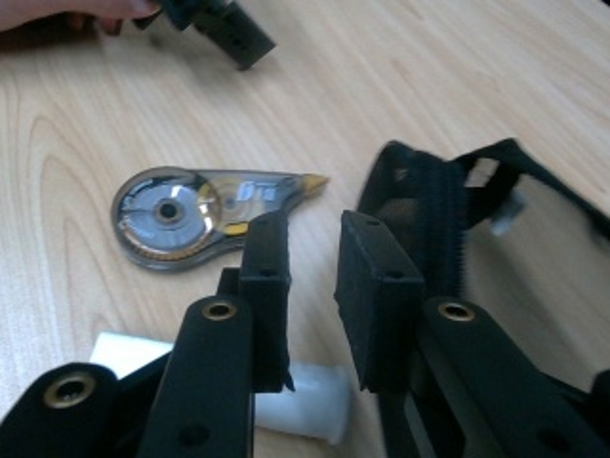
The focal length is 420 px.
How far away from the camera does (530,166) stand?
0.160 metres

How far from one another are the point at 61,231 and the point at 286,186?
0.104 meters

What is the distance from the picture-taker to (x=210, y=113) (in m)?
0.231

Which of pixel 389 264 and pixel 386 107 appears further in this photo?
pixel 386 107

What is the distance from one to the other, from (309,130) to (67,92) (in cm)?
13.7

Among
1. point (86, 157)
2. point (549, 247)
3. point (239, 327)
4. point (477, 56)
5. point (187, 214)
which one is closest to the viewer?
point (239, 327)

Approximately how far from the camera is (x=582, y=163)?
27.2 centimetres

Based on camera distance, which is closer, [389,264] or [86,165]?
[389,264]

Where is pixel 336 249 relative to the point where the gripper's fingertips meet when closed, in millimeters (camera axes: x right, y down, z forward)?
(15, 3, 88)

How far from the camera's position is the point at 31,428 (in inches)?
1.92

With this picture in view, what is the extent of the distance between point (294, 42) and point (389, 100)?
76mm

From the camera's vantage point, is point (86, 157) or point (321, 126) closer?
point (86, 157)

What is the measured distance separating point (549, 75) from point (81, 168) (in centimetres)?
32.5

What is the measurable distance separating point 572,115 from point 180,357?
0.326 metres

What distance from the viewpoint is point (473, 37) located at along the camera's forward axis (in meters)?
0.325

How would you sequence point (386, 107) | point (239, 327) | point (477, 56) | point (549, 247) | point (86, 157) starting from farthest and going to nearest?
point (477, 56) → point (386, 107) → point (549, 247) → point (86, 157) → point (239, 327)

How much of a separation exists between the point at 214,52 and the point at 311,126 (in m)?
0.083

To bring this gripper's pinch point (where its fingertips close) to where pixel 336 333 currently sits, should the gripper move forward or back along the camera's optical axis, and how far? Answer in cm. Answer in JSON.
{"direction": "forward", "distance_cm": 6.6}

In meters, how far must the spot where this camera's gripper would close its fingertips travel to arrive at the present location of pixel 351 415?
0.084

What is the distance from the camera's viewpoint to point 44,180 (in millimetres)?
187

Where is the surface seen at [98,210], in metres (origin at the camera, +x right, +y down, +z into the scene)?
(-0.096, -0.008, 0.185)

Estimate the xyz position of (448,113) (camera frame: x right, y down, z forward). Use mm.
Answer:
(91, -74, 272)

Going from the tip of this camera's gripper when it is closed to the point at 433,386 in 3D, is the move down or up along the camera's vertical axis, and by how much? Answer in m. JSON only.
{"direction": "down", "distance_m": 0.019}

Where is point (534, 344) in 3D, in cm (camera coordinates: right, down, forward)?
(10.4, 5.3, 19.7)

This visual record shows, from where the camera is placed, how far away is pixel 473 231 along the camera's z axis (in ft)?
0.737

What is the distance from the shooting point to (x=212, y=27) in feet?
0.709

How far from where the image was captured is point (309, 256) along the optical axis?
0.643 feet
